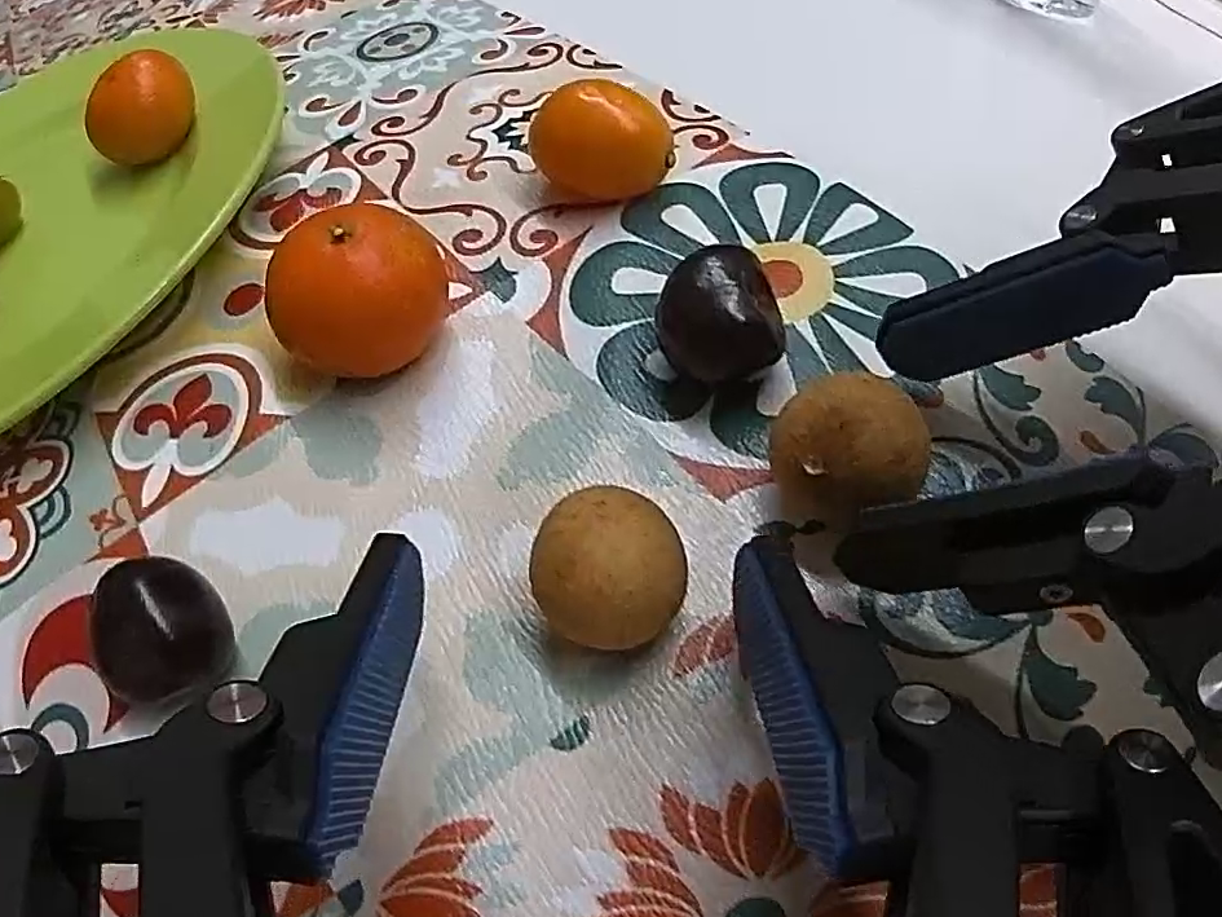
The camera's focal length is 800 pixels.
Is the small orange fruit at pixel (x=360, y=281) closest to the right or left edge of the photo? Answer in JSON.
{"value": "left"}
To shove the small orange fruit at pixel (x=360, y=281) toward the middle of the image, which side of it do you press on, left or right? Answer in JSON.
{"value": "left"}
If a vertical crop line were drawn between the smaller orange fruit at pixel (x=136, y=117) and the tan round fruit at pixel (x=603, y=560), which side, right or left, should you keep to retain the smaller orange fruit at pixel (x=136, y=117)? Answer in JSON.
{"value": "left"}
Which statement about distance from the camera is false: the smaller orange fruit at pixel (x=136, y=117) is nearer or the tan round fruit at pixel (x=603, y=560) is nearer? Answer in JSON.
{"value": "the smaller orange fruit is nearer"}
